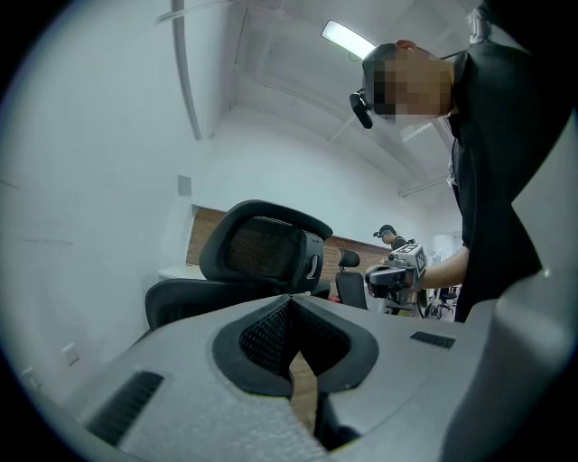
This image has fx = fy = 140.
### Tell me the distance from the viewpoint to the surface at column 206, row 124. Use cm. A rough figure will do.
Around 121 cm

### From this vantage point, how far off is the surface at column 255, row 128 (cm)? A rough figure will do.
Around 169 cm

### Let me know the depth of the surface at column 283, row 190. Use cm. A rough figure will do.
Around 174 cm

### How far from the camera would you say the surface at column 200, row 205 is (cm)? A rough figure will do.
Around 136 cm

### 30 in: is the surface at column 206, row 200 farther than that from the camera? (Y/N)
Y

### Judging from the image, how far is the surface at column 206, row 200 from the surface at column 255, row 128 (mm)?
Around 1265 mm

